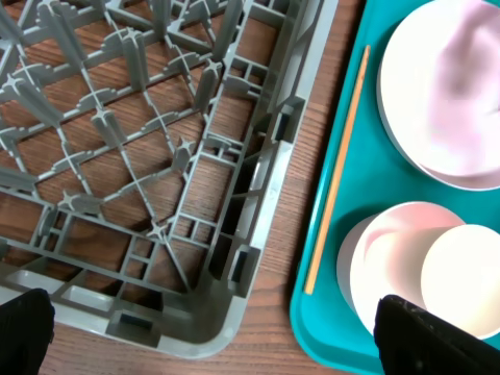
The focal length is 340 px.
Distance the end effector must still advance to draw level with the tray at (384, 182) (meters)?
0.217 m.
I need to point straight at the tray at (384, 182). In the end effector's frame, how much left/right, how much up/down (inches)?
Right: 6.3 in; down: 2.5 in.
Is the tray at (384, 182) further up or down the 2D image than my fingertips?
Up.
